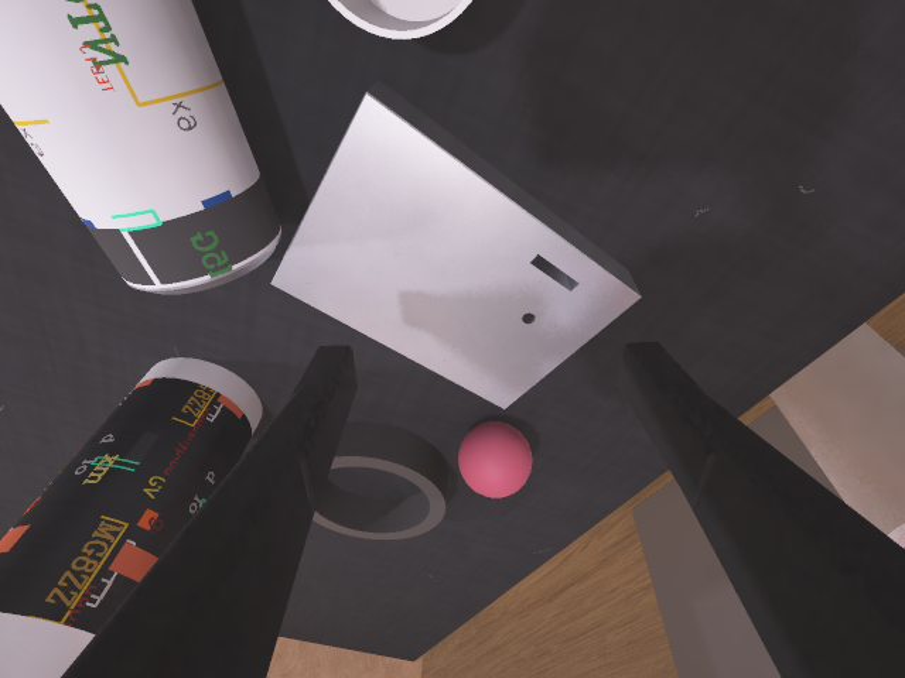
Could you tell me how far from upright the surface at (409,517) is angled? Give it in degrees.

0°

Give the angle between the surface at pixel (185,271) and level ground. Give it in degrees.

20°

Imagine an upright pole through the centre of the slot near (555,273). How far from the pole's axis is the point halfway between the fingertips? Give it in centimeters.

2.5 centimeters

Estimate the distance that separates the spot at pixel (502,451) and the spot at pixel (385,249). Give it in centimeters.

11.8 centimeters

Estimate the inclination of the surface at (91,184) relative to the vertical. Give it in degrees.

87°

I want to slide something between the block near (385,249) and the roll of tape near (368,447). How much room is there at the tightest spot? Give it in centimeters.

6.7 centimeters

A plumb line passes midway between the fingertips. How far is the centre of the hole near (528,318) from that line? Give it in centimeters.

2.7 centimeters

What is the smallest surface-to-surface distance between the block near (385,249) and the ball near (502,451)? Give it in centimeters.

2.1 centimeters

